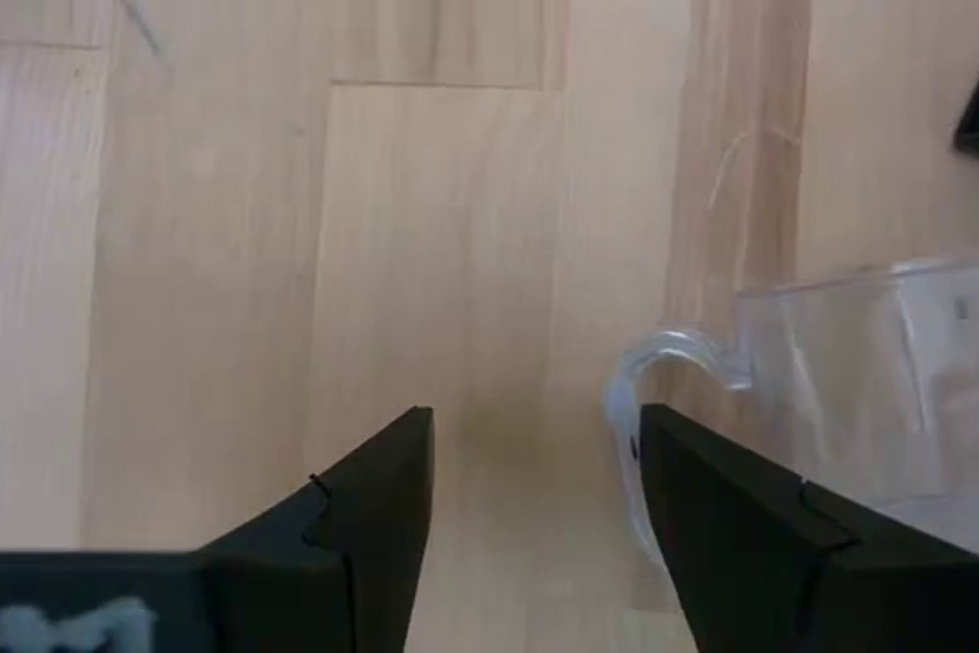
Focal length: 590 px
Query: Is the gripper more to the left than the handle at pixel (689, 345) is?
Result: Yes.
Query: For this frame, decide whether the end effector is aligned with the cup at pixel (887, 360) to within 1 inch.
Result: No.
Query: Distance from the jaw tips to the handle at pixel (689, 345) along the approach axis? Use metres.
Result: 0.007
